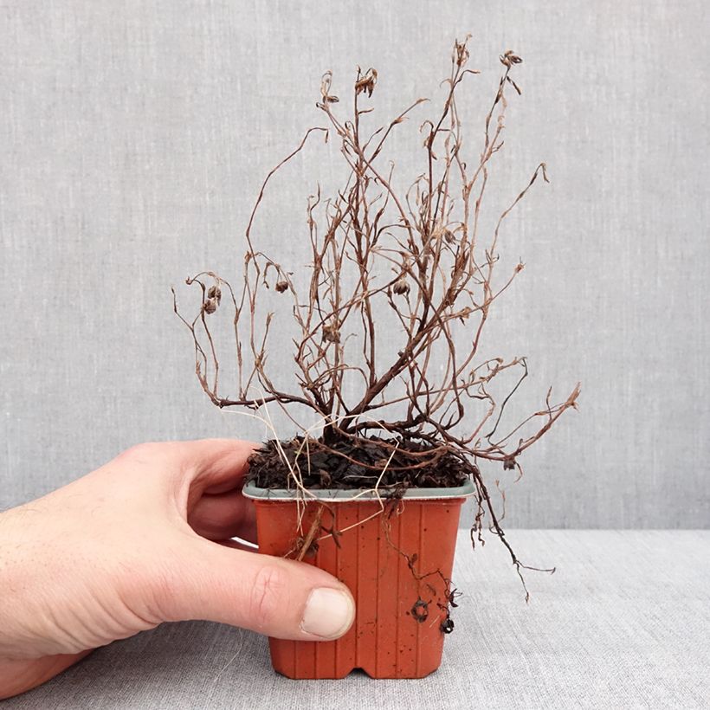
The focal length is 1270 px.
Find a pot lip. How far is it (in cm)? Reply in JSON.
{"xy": [354, 494], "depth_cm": 49.3}
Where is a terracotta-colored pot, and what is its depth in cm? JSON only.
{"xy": [374, 577], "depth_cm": 50.8}
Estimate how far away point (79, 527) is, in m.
0.485
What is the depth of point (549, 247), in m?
0.755
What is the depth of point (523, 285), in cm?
75.8
